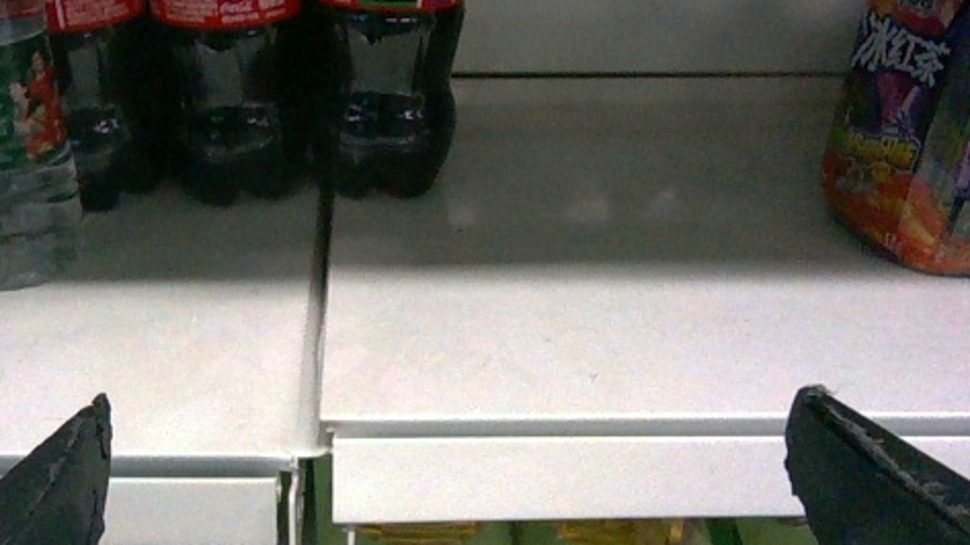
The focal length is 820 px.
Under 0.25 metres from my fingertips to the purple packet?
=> No
